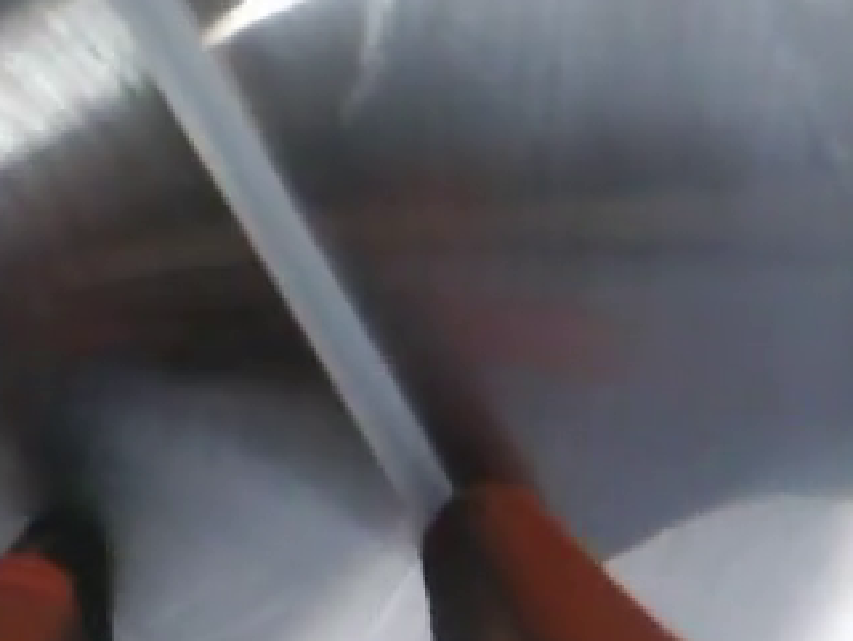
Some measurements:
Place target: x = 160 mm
**Which direction along the image's vertical axis must the gripper shift to point at the stick at (168, 65)?**
That's a move up.

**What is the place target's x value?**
The place target's x value is 160 mm.

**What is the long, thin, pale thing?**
It looks like a straight whitish stick or rod, though the blur makes it hard to say exactly what it is.

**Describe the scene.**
A blurry close-up shows a long pale rod slanting across a shiny, grey metallic surface. Two orange and black gripper fingertips are at the bottom edge, one at the lower end of the rod. Some white areas show near the bottom.

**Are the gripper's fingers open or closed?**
The gripper's fingers are open, with a wide gap between them.

**how far left or right do the fingers have to go to be in line with the stick at (168, 65)**
Roughly 1.0 centimetres left for the stick at (168, 65).

